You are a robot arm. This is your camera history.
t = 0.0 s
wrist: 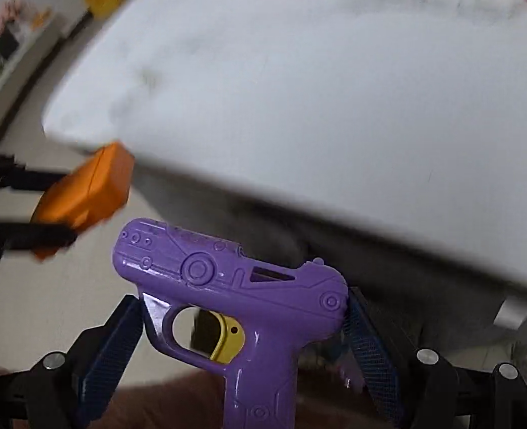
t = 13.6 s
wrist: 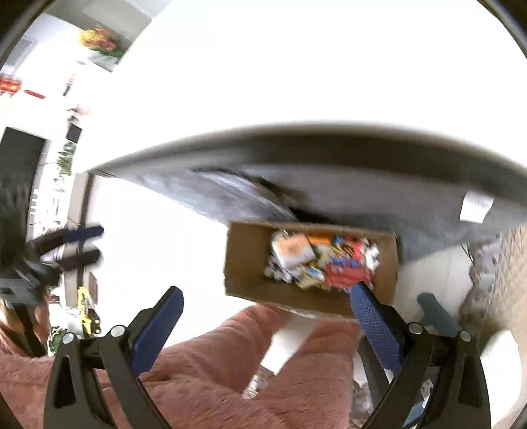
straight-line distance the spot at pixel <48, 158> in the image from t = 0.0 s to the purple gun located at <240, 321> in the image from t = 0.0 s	179.7 cm.
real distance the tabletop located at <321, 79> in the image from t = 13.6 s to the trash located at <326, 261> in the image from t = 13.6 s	59.4 cm.
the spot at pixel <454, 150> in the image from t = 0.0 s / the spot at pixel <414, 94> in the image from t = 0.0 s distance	5.2 cm.
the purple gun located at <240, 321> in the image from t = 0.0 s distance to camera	9.9 cm.
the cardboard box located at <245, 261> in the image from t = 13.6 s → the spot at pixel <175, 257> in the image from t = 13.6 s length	67.9 cm.
